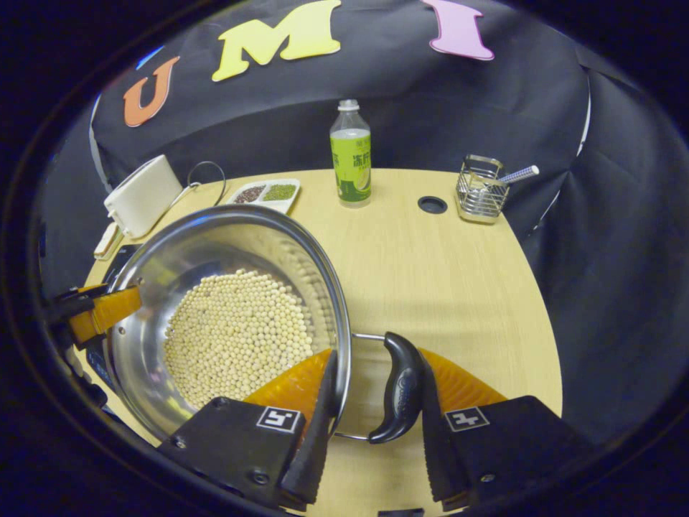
Compare the depth of the surface at (256, 245) and the table @ (427, 266); which is closer to the camera?
=> the surface at (256, 245)
Compare the depth of the surface at (361, 146) and the surface at (542, 252); which is closer to the camera?
=> the surface at (361, 146)
Compare the depth of the surface at (511, 204) and the surface at (298, 288); which is closer to the camera?
=> the surface at (298, 288)
Compare the depth of the surface at (402, 324) and the surface at (421, 263); which is closer to the camera?
=> the surface at (402, 324)
Distance of the table @ (427, 266) relative to the surface at (402, 324)? A rough figure will do.
=> 4 inches
